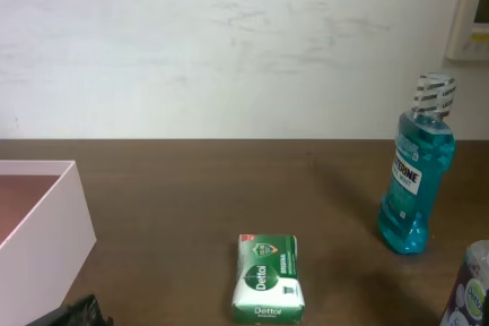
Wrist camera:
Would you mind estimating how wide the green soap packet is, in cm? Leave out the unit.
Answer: 5.0
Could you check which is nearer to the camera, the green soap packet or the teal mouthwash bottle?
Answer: green soap packet
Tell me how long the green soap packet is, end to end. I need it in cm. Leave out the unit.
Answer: 7.9
